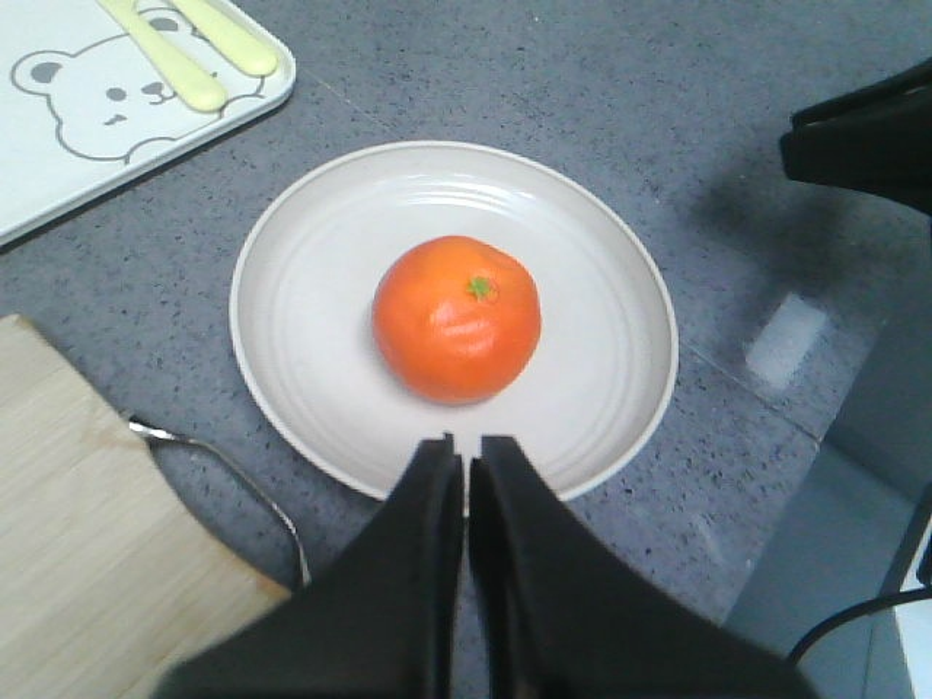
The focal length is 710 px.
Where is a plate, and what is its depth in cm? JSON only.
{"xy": [587, 401], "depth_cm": 32.8}
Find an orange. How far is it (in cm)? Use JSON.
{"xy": [455, 306], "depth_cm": 27.9}
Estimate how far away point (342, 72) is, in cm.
42.7
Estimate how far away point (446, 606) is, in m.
0.089
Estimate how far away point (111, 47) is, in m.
0.397
